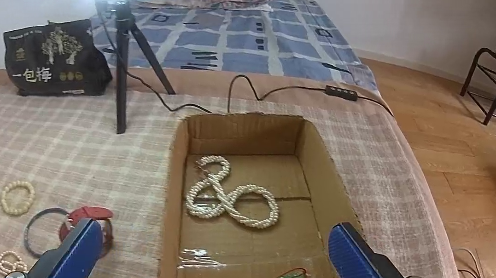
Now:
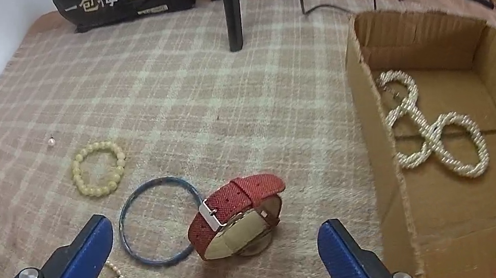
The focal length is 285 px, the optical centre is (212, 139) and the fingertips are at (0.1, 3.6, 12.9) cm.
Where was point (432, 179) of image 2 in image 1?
[223, 227]
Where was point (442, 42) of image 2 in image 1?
[262, 135]
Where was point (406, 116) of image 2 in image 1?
[211, 186]
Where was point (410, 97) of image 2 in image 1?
[219, 173]
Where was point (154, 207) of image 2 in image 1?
[47, 224]
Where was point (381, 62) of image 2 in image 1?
[210, 149]
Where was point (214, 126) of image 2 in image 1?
[90, 181]
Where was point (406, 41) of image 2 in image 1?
[230, 135]
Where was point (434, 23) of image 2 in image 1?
[253, 121]
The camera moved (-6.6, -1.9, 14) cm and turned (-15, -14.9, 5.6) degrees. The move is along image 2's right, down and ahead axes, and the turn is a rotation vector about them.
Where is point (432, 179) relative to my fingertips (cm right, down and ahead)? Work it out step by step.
In image 1: (223, 227)
Lens distortion: too large to triangulate
Depth ≈ 15.9 cm
Right of the camera ≈ 15.9 cm
Down from the camera ≈ 2.9 cm
Offset = (right, down, depth) - fingertips = (15.9, 2.9, 15.9) - (0.1, 3.6, 12.9) = (15.8, -0.7, 3.0) cm
Between the fingers? no
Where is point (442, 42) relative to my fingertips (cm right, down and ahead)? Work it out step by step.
In image 1: (262, 135)
Lens distortion: too large to triangulate
Depth ≈ 19.0 cm
Right of the camera ≈ 21.6 cm
Down from the camera ≈ -9.1 cm
Offset = (right, down, depth) - fingertips = (21.6, -9.1, 19.0) - (0.1, 3.6, 12.9) = (21.5, -12.7, 6.1) cm
Between the fingers? no
